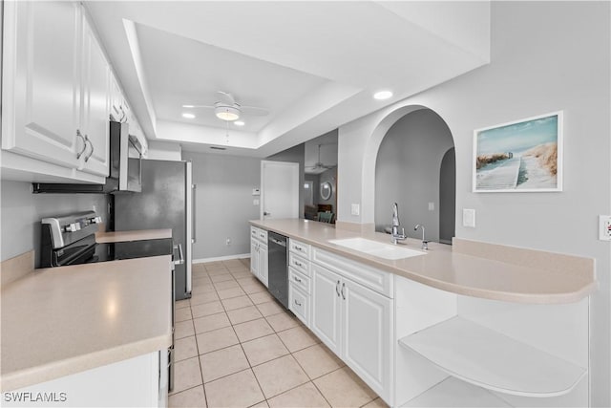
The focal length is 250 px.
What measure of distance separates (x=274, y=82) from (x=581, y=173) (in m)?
2.36

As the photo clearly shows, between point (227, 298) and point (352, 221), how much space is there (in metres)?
1.82

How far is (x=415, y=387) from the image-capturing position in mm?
1487

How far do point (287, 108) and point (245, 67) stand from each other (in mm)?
1043

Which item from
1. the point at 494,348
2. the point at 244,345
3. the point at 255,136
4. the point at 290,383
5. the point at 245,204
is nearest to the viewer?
the point at 494,348

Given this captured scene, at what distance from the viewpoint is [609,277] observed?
1.16m

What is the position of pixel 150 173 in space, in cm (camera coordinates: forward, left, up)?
(300, 186, 37)

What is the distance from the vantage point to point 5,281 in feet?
3.47

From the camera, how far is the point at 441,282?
1.19 metres

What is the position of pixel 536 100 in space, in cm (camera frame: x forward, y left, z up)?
(138, -127, 57)

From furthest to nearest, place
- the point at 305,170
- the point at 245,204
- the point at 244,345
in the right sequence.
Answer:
the point at 305,170, the point at 245,204, the point at 244,345

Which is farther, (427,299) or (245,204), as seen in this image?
(245,204)

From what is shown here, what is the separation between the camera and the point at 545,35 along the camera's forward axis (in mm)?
1342

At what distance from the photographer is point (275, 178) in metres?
5.44

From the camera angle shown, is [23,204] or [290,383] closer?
[23,204]

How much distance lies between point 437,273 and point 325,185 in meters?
5.85

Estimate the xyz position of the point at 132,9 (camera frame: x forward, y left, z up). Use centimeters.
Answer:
(116, 80, 90)

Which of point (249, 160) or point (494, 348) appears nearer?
point (494, 348)

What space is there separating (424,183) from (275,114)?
2.32 metres

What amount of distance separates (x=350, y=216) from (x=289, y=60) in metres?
1.73

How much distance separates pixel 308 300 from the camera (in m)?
2.23

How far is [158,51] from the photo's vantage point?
199 cm

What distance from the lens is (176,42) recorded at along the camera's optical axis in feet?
6.13
